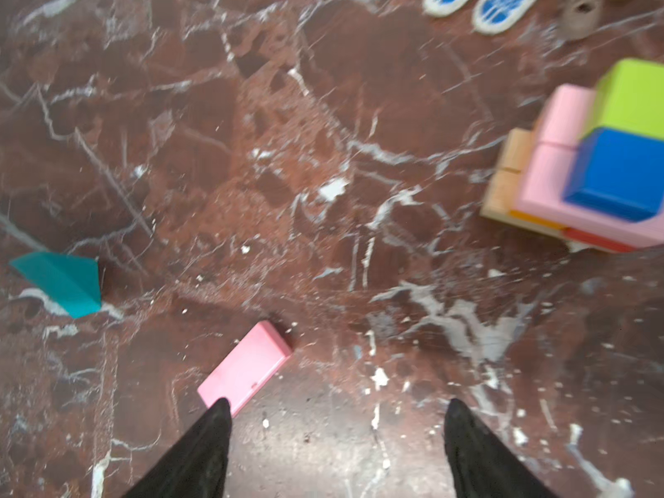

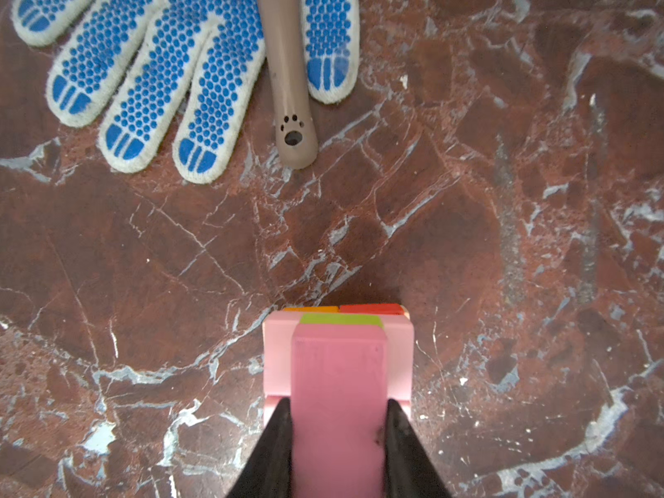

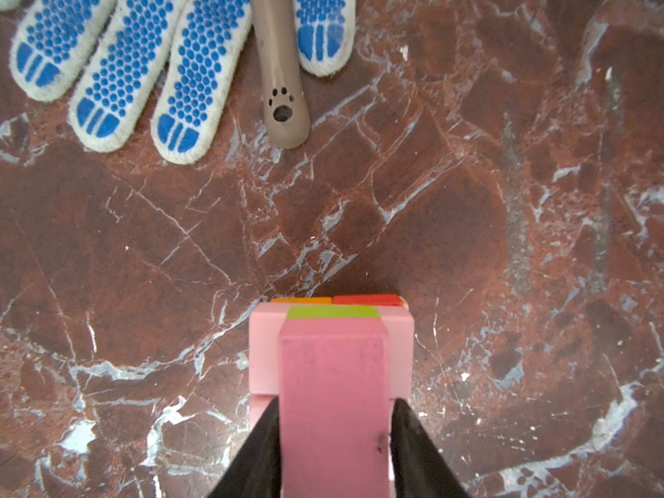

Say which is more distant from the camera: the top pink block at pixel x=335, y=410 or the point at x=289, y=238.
The point at x=289, y=238.

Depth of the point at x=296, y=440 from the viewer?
Somewhere near 0.074 metres.

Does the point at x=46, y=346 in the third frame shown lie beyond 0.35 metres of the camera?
No

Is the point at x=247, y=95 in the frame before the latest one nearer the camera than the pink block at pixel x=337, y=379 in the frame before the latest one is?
No

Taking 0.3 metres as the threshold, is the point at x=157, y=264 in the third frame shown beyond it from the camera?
No

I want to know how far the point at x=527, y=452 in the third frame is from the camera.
0.152 metres or so.

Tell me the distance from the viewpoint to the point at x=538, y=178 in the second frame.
Roughly 0.153 metres.

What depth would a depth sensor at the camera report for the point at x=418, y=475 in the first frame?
It's roughly 0.166 metres from the lens.

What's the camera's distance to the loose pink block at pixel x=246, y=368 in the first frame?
0.184 metres or so.

